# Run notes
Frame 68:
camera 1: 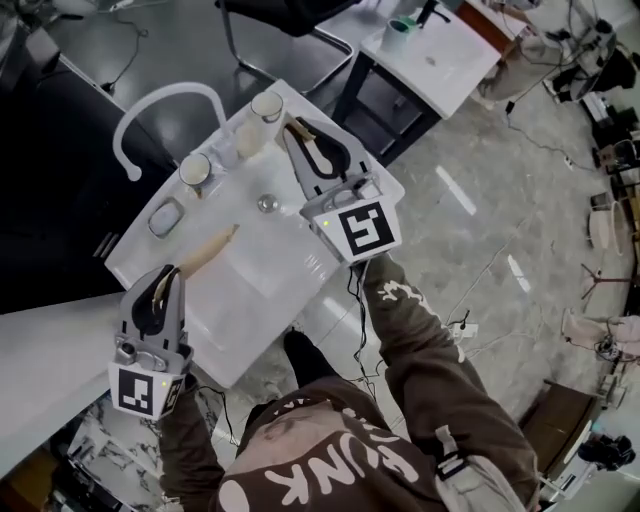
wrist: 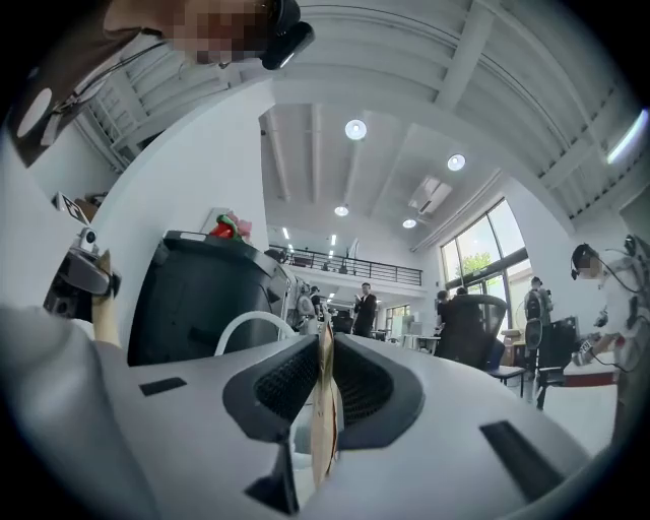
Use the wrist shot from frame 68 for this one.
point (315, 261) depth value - 677 centimeters
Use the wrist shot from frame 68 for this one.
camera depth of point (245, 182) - 238 centimeters
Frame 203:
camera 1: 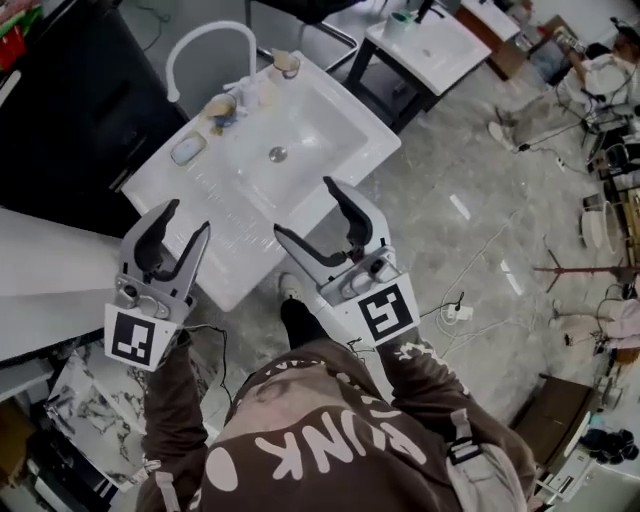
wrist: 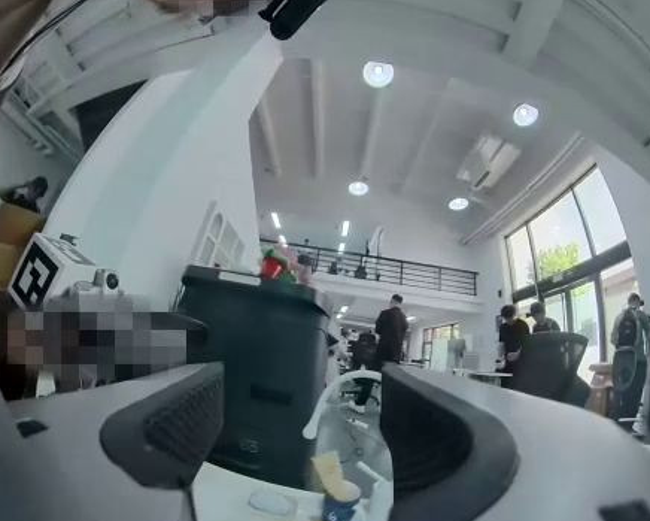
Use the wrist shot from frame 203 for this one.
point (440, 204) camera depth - 691 centimeters
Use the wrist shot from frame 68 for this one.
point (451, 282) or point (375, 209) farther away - point (375, 209)
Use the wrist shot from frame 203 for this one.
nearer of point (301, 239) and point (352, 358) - point (352, 358)
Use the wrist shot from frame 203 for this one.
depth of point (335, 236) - 696 centimeters
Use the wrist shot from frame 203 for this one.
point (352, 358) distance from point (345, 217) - 436 centimeters
